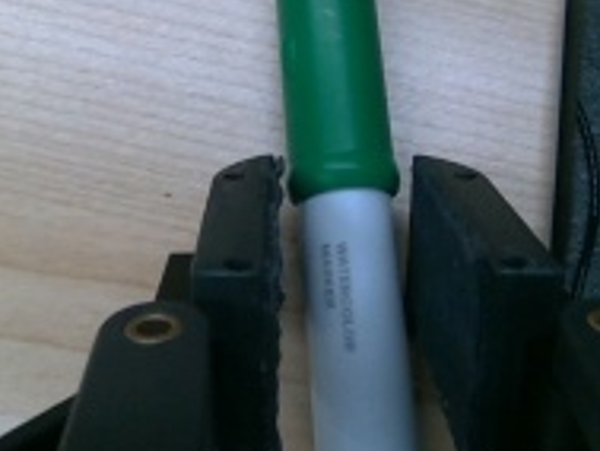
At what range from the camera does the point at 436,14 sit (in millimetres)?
123

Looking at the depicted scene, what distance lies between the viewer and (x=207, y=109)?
11.8 centimetres

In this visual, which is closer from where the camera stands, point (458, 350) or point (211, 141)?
point (458, 350)

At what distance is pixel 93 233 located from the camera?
11.3 centimetres

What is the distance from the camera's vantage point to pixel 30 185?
0.374ft

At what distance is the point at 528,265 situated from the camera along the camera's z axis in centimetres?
7.1

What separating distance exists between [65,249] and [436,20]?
0.076 metres

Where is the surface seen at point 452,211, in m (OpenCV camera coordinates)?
(0.017, -0.002, 0.080)

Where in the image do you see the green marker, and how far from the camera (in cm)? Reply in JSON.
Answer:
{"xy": [334, 84], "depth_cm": 8.8}

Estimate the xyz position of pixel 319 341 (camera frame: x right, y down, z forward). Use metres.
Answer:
(0.002, 0.014, 0.084)

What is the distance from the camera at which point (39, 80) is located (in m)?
0.117

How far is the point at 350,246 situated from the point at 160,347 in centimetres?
2.9

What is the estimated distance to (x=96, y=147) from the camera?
11.6cm

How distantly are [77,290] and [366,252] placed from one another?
0.052m

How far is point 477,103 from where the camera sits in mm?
120

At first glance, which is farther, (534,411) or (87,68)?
(87,68)

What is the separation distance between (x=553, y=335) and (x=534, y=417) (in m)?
0.010

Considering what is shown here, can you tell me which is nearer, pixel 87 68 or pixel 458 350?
pixel 458 350
